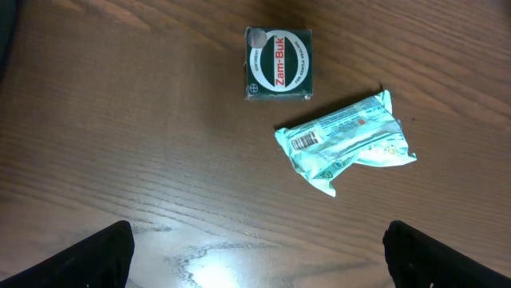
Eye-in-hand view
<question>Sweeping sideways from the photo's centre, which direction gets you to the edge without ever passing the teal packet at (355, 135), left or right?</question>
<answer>left</answer>
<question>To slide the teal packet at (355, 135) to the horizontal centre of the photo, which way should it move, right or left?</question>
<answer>left</answer>
